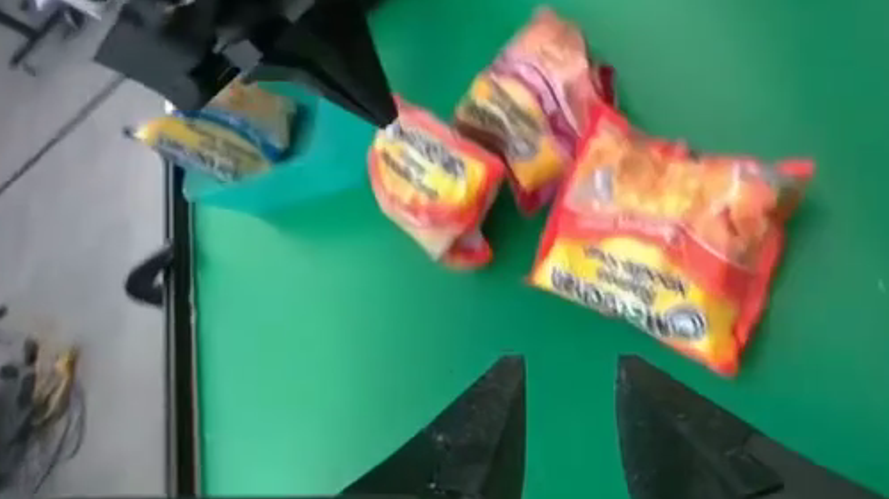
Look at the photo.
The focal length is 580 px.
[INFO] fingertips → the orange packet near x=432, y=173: 29.6 centimetres
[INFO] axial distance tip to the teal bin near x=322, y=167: 39.2 centimetres
